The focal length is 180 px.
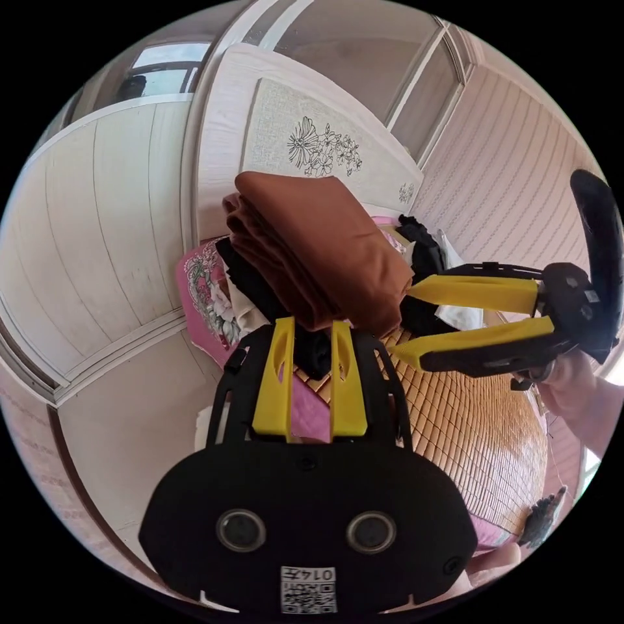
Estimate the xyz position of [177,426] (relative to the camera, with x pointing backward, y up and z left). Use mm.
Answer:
(-493, -399, 505)

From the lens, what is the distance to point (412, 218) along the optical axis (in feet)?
4.007

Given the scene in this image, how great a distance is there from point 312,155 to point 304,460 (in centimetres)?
68.2

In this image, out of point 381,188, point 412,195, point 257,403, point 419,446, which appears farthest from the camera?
point 412,195

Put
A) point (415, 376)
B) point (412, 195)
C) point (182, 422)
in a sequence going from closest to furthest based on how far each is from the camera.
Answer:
point (415, 376), point (182, 422), point (412, 195)

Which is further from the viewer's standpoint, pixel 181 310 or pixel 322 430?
pixel 181 310

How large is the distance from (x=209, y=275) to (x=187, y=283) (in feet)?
0.270

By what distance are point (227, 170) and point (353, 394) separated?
1.668ft

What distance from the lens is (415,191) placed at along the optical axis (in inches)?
45.42

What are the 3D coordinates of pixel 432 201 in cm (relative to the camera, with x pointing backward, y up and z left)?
(-118.5, 100.7, -102.3)

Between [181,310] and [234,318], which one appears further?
[181,310]

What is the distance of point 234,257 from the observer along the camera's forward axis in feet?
0.919

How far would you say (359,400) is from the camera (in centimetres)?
7.1

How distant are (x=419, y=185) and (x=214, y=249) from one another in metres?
1.665

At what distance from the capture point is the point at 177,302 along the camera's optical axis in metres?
0.636

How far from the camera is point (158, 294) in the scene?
54.3 centimetres

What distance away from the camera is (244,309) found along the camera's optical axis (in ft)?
0.934

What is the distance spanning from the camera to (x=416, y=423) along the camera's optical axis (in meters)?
0.297

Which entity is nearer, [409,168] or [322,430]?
[322,430]

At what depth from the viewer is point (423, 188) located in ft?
3.859

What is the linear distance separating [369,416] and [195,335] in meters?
0.588

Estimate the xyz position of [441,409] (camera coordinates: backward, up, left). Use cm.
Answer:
(-32.5, -20.6, -28.8)

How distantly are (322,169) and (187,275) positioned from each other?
0.546 metres
